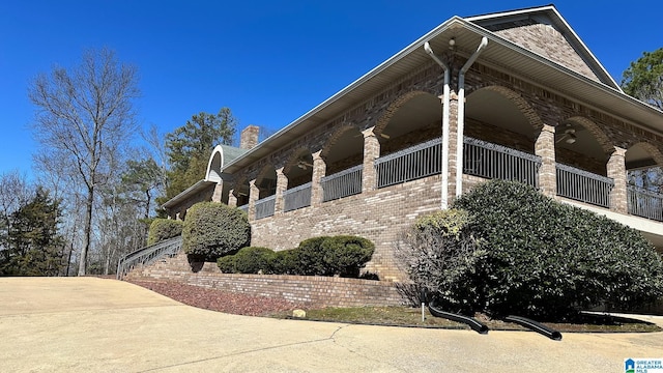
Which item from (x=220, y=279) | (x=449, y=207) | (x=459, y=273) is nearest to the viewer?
(x=459, y=273)

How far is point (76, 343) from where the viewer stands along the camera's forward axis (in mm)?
4957

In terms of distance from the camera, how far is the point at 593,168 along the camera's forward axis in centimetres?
1595

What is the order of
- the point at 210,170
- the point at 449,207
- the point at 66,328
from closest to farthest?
1. the point at 66,328
2. the point at 449,207
3. the point at 210,170

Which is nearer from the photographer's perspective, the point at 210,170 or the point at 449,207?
the point at 449,207

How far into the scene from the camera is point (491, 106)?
39.3 ft

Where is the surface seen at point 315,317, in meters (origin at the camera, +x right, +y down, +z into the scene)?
(-0.26, 2.12, 7.10)

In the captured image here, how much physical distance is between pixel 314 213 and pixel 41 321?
7.95 metres

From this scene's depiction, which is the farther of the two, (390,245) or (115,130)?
(115,130)

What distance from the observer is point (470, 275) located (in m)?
7.52

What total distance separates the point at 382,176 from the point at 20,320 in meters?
7.88

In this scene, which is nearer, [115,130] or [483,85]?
[483,85]

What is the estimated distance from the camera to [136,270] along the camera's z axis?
55.0 ft

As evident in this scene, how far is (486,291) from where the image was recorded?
24.8ft

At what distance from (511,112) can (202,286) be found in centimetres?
1040

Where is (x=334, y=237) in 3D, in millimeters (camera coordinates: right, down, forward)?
(61, 1209, 10344)

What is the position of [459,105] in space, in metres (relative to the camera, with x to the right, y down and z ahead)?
(2.70, -1.71, 9.24)

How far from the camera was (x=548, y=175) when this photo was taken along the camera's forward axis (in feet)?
33.8

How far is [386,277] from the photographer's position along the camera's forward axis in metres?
9.62

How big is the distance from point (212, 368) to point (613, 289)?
6698 millimetres

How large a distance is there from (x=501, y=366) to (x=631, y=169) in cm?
1612

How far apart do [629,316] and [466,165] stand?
5.55 metres

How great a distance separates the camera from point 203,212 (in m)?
15.9
